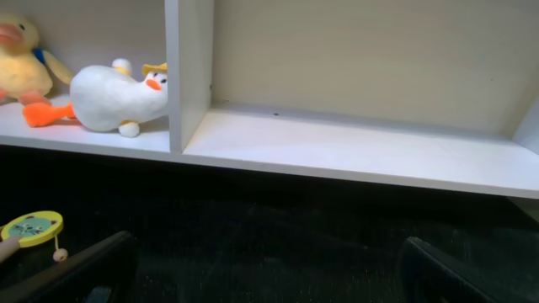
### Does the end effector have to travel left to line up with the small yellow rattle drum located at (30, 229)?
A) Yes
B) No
A)

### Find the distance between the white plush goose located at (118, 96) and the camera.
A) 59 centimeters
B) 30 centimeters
B)

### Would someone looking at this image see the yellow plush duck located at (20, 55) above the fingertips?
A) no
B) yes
B)

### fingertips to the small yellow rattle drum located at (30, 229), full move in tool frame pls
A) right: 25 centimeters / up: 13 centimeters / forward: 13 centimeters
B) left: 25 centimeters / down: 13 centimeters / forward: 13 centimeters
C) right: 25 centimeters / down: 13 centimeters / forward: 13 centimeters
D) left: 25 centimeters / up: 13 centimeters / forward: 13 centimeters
B)

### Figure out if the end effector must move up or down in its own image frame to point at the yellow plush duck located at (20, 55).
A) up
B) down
A)

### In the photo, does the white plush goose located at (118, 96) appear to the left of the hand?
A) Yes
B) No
A)

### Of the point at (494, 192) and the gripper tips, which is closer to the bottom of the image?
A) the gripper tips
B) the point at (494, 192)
A)

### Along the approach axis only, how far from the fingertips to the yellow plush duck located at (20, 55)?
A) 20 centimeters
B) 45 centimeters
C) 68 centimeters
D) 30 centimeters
D)

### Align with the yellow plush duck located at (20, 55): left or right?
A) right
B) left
B)

